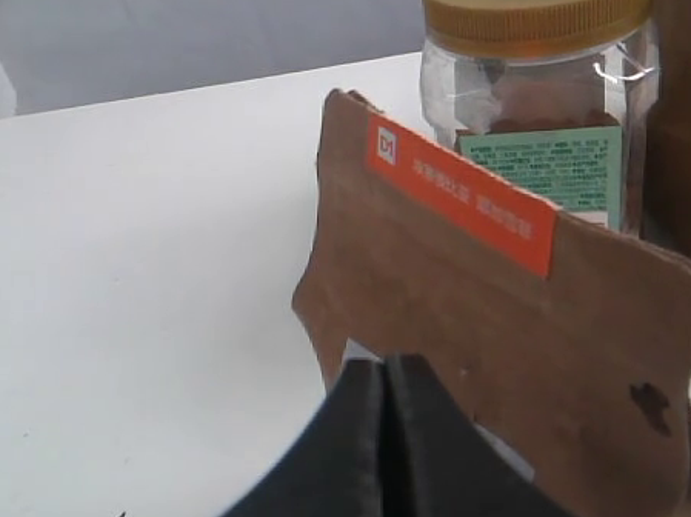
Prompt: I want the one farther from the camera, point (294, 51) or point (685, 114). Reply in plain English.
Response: Looks like point (294, 51).

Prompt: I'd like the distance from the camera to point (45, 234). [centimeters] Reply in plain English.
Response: 52.2 cm from the camera.

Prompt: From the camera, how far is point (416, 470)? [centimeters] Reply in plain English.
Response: Roughly 8.2 cm from the viewpoint.

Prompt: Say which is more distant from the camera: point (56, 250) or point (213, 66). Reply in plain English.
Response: Point (213, 66), I'd say.

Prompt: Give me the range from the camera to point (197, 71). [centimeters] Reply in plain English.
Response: Its depth is about 86.0 cm.

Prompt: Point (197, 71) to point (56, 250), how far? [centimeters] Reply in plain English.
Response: Best guess: 41.0 cm.

